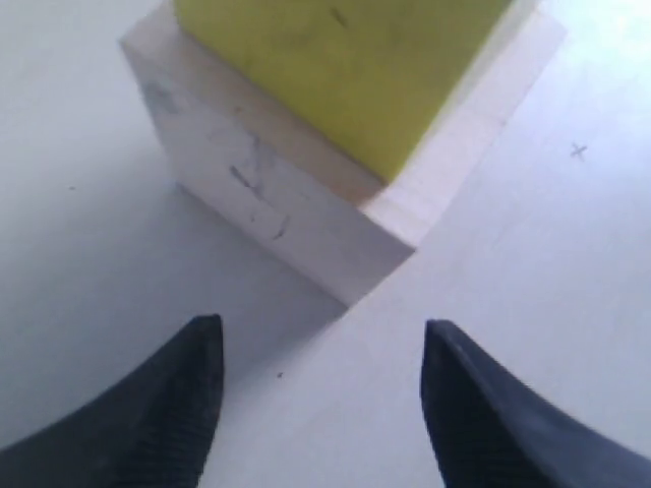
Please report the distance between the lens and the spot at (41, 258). 16.6 centimeters
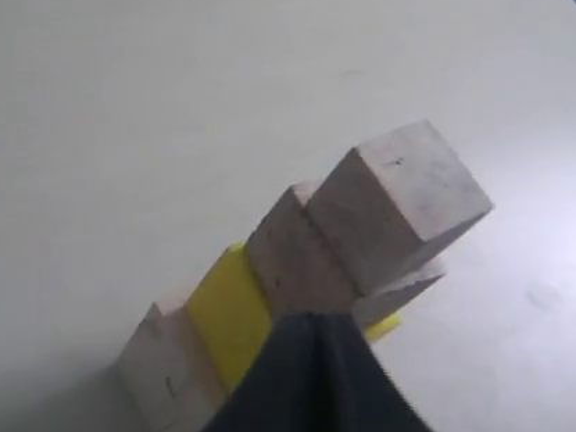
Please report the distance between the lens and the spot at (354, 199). 21.8 centimeters
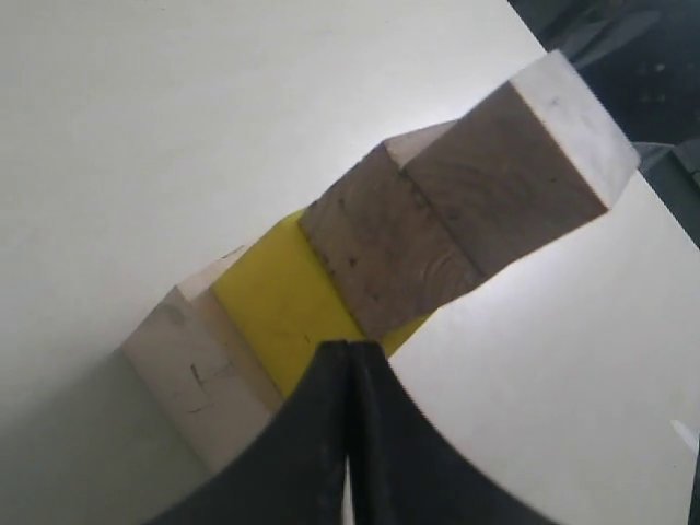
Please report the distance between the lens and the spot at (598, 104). 14.6 centimeters
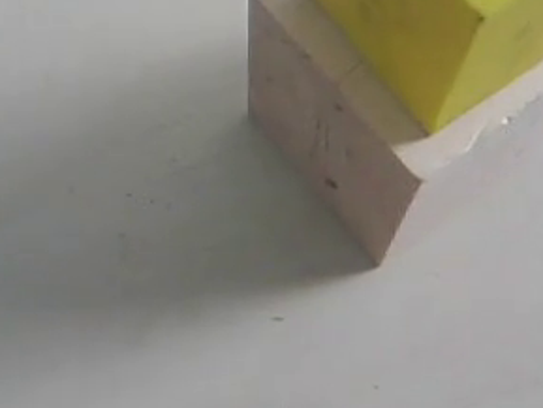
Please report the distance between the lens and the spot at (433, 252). 32.7 centimeters
